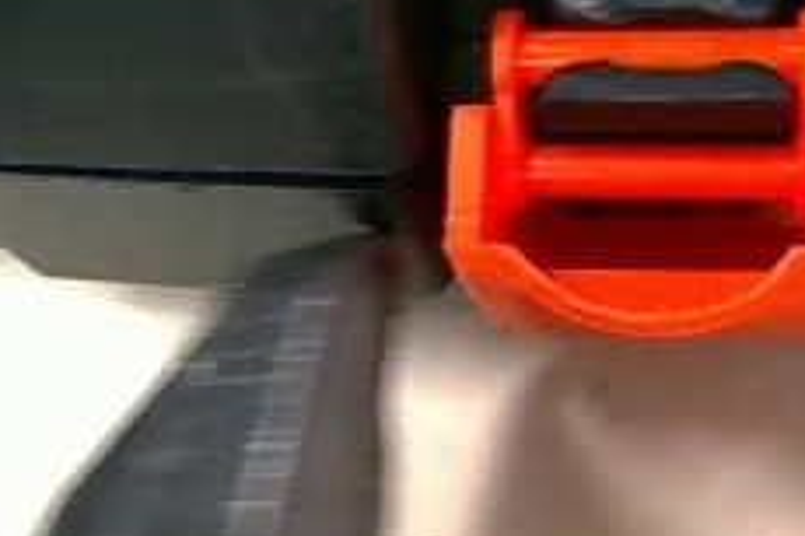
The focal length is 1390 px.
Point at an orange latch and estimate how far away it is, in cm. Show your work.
Location: (645, 162)
Opposite edges: (656, 29), (656, 338)
Size in the image = 338 - 29 = 309 px
True size: about 2.0 cm
Depth = focal length * true size / size in the image = 1390 * 2.0 / 309 = 9.0 cm
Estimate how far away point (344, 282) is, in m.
0.092
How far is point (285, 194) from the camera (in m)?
0.097
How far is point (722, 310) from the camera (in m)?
0.091
